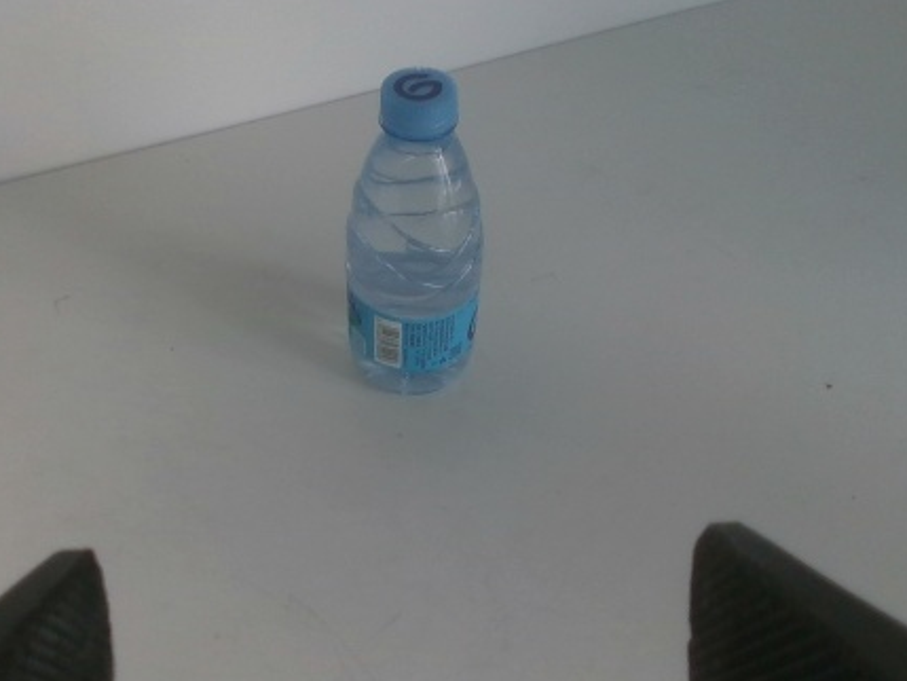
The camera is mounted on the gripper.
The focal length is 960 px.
<question>To grasp the bottle at column 415, row 256, what opening width is needed in cm?</question>
<answer>6.2</answer>
